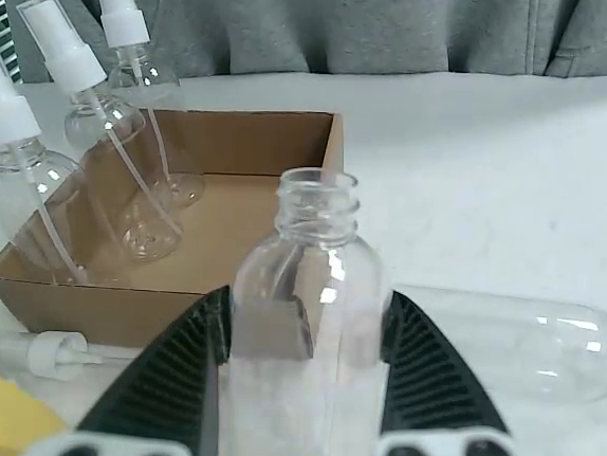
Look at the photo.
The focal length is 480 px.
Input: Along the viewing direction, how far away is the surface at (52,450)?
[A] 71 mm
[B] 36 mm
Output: A
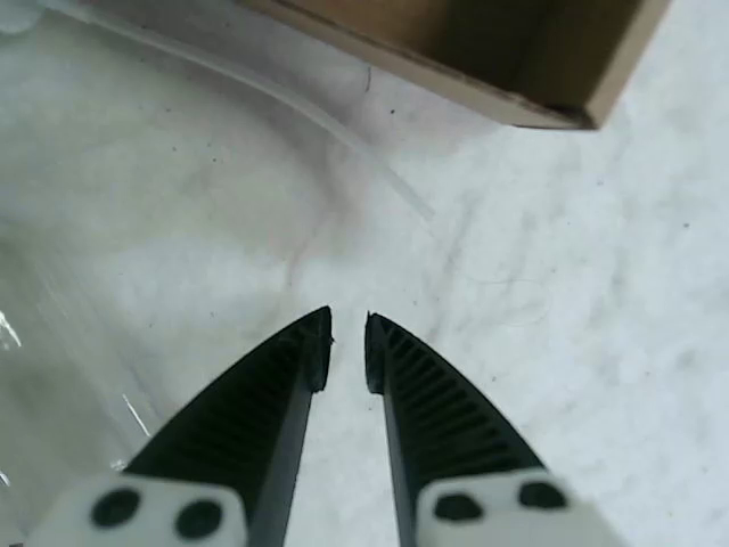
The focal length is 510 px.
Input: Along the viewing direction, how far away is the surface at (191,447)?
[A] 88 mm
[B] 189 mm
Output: A
